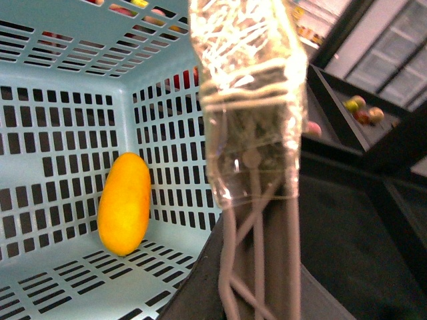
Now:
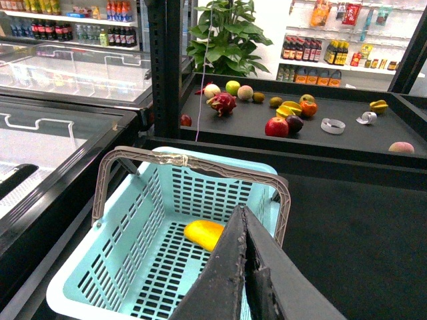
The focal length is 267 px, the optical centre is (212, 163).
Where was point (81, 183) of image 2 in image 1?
out of view
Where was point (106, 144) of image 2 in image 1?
out of view
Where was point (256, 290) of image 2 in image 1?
on the gripper
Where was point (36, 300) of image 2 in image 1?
out of view
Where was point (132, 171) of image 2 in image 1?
out of view
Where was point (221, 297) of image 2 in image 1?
on the gripper
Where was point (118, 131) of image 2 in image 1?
out of view
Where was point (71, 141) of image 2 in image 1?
out of view
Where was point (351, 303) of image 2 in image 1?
out of view
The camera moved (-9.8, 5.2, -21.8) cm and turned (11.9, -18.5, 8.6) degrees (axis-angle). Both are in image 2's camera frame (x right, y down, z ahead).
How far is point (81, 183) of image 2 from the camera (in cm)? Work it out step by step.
In image 1: out of view, so can't triangulate
Depth by eye ≈ 59.2 cm
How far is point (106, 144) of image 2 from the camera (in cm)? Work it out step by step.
In image 1: out of view, so can't triangulate
Depth by eye ≈ 69.3 cm
